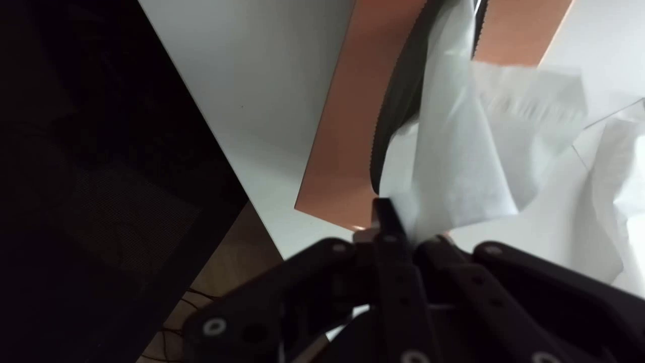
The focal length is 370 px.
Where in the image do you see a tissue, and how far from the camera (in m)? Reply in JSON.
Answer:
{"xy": [455, 161], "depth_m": 0.136}

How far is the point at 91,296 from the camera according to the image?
420 mm

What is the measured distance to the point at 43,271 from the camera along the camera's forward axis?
41.6 cm

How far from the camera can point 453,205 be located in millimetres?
132

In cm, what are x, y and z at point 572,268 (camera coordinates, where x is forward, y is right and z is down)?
(38.4, 25.7, 8.8)

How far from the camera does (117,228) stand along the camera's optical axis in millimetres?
481

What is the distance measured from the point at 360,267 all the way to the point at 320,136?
15.2 centimetres

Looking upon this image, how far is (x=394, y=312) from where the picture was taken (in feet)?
0.275

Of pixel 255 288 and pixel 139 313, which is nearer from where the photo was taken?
pixel 255 288

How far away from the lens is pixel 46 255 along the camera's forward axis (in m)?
0.428

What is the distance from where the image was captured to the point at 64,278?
42.3 cm

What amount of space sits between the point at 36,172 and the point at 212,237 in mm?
229

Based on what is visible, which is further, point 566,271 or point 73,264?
point 73,264

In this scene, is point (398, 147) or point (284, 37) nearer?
point (398, 147)

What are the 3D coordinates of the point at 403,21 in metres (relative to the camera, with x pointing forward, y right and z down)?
(0.220, 0.048, -0.096)

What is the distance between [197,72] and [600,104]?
1.263 feet

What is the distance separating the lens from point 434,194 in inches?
5.42

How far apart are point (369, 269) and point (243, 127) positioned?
316 mm
